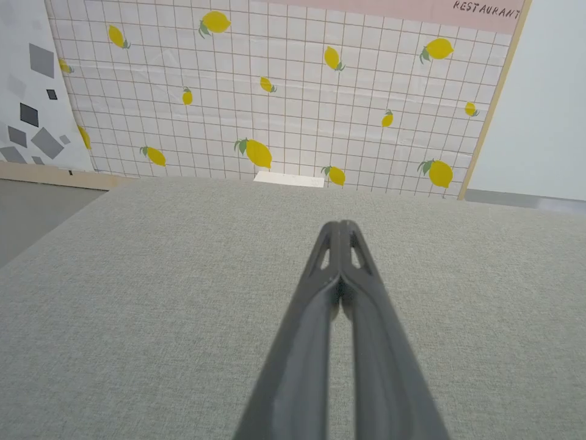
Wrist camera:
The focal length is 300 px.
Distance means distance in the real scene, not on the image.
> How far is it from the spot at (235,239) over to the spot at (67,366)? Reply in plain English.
roughly 174 mm
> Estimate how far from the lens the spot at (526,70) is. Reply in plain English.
Close to 837 mm.
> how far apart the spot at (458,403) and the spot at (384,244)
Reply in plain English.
Around 174 mm.
